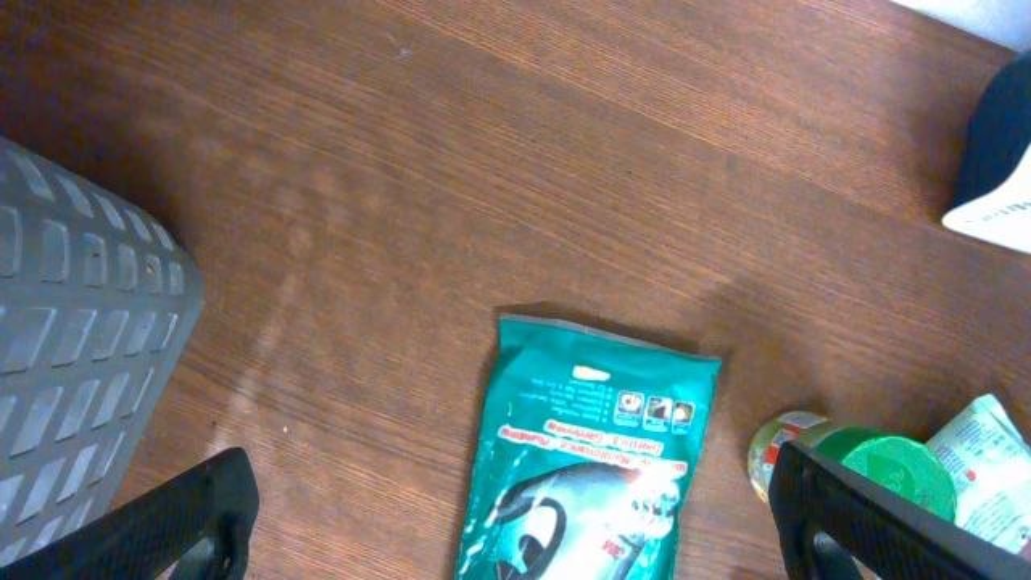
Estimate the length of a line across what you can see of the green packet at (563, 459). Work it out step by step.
Physical span: about 12.8 cm
Endpoints: (479, 444), (688, 482)
Apparent span = sqrt((688 - 479)^2 + (482 - 444)^2) = 212 px
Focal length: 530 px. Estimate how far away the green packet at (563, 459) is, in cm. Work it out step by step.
Distance from the camera = focal length * physical span / apparent span = 530 * 12.8 / 212 = 32.0 cm
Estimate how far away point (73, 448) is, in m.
0.234
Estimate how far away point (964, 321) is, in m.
0.353
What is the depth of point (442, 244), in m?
0.340
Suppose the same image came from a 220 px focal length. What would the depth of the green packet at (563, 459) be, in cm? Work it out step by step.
Distance from the camera = focal length * physical span / apparent span = 220 * 12.8 / 212 = 13.3 cm
